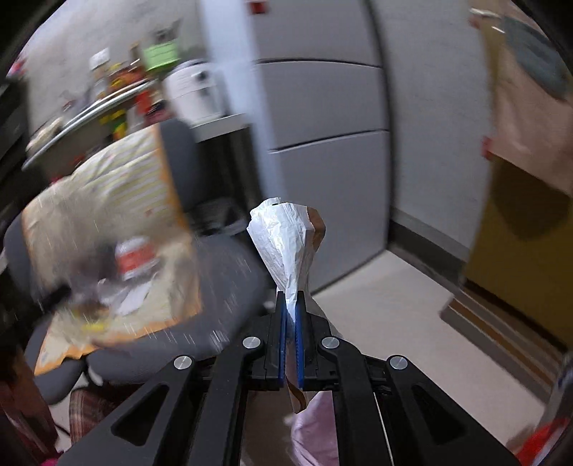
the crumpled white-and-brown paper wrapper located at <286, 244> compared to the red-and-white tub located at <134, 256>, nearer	crumpled white-and-brown paper wrapper
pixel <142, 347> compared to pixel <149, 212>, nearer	pixel <142, 347>
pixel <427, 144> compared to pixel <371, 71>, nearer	pixel <371, 71>
